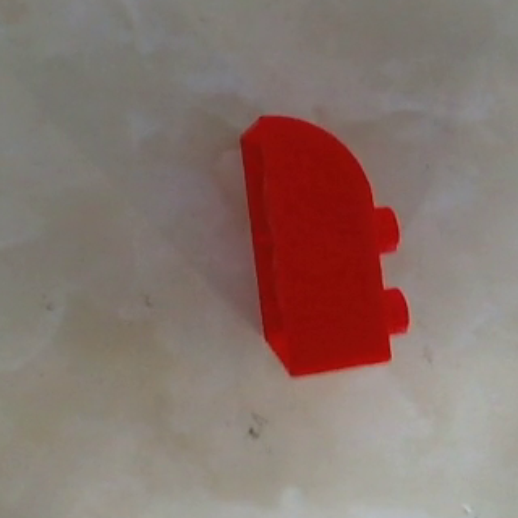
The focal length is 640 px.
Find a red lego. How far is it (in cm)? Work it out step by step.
Location: (321, 237)
Opposite edges: (312, 125), (342, 368)
Size in the image = √((342 − 312)² + (368 − 125)²) = 245 px
True size ≈ 4.4 cm
Depth = focal length × true size / size in the image = 640 × 4.4 / 245 = 11.5 cm
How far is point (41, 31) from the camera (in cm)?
14.0
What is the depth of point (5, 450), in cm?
13.8
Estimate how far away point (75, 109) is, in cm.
14.1
